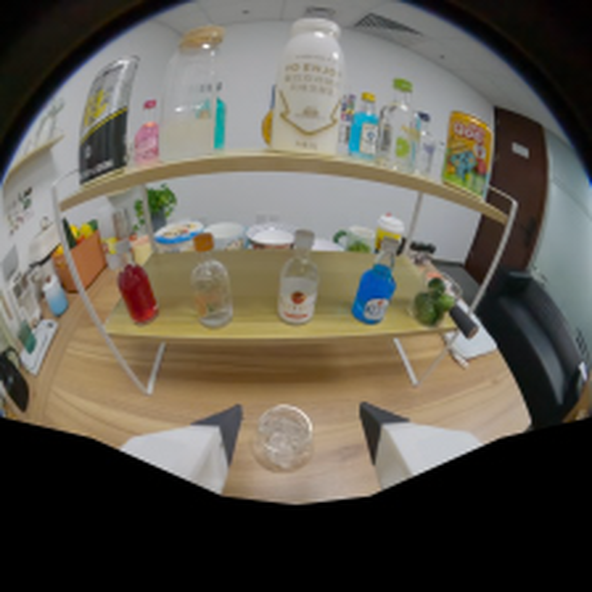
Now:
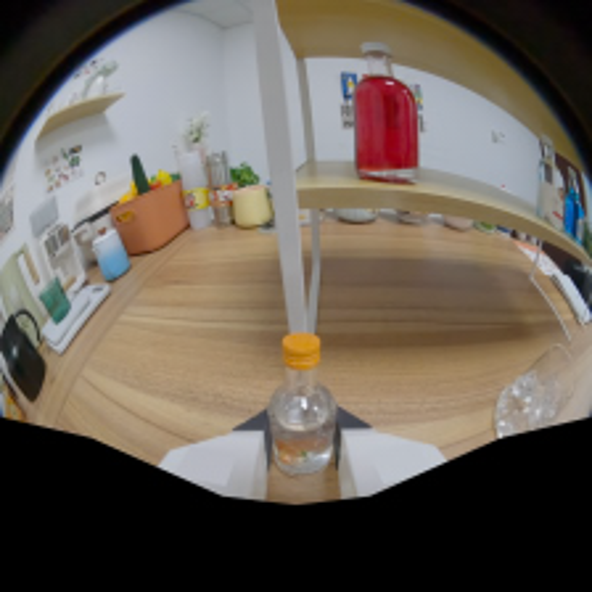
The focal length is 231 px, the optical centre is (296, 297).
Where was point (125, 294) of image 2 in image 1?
[68, 331]
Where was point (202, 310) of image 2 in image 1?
[108, 348]
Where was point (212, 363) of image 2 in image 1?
[112, 383]
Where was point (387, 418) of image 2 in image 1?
[183, 420]
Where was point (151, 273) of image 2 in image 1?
[82, 313]
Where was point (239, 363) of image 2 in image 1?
[123, 383]
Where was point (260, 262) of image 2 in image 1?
hidden
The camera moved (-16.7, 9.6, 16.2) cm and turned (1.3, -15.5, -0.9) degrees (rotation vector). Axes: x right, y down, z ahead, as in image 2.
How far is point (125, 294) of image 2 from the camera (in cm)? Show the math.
Match in image 1: (68, 331)
Lens distortion: too large to triangulate
Depth by eye ≈ 34.8 cm
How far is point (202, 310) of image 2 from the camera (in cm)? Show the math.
Match in image 1: (108, 348)
Lens distortion: too large to triangulate
Depth by eye ≈ 29.1 cm
